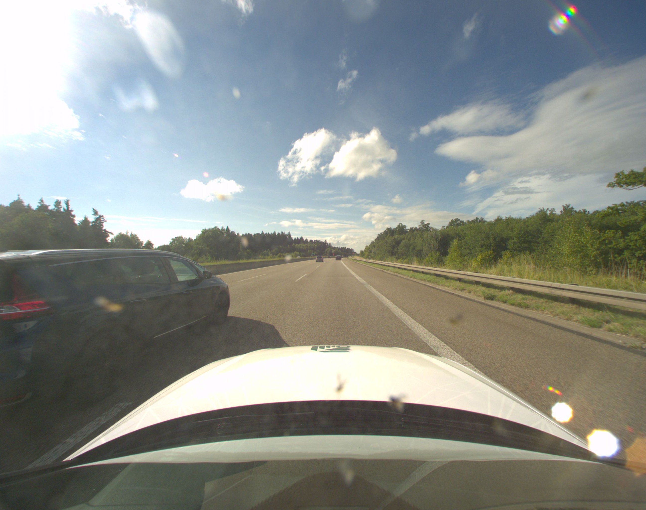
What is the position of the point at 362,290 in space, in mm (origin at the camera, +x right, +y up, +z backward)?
(1475, -1567, -10255)

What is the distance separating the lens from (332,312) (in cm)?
629

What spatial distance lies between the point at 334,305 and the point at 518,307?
16.9ft

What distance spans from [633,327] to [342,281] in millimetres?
10943

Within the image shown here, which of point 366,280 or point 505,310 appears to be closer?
point 505,310

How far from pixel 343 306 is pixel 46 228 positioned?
282ft

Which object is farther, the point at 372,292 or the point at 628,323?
the point at 372,292

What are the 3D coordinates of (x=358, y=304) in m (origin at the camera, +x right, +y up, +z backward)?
(0.94, -1.55, -7.42)

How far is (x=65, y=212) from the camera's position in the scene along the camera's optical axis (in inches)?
2817

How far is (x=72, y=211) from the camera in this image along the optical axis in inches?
2862

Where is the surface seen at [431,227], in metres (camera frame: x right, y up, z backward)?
(27.80, 6.95, -64.70)

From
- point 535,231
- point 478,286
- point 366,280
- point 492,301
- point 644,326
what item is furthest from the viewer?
point 535,231

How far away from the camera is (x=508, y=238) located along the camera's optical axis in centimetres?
4734

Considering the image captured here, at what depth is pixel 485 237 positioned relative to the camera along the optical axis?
48.7 m

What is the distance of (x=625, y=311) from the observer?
5.16 meters

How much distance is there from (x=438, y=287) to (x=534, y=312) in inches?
218

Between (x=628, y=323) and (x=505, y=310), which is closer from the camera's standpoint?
(x=628, y=323)

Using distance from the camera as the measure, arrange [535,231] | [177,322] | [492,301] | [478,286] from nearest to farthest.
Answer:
[177,322] < [492,301] < [478,286] < [535,231]

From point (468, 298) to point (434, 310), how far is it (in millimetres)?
2977

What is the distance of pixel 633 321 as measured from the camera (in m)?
4.61

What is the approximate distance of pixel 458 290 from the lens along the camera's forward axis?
392 inches

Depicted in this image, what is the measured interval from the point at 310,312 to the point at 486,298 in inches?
236

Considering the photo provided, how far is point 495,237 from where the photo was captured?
153ft
